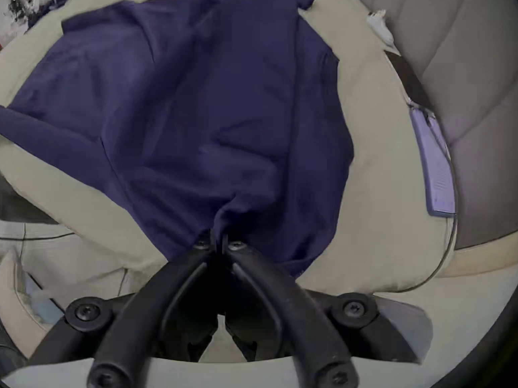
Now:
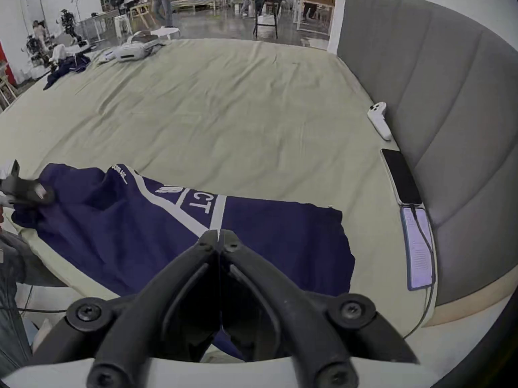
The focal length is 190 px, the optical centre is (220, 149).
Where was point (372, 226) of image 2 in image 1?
[378, 117]
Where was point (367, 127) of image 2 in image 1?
[366, 32]
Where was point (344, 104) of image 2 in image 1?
[339, 8]
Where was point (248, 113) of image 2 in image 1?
hidden
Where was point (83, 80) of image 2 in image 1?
[62, 13]
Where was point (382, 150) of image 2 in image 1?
[385, 51]
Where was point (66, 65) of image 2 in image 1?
[46, 7]
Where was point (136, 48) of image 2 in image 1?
out of view
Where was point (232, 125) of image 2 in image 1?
hidden
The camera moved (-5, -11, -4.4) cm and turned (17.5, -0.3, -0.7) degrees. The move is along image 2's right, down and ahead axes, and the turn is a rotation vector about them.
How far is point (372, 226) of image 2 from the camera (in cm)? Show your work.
Same point in image 1: (378, 117)
Lens distortion: too large to triangulate
Estimated depth: about 23.3 cm
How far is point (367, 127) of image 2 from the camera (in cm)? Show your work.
Same point in image 1: (366, 32)
Lens distortion: too large to triangulate
Estimated depth: about 40.0 cm
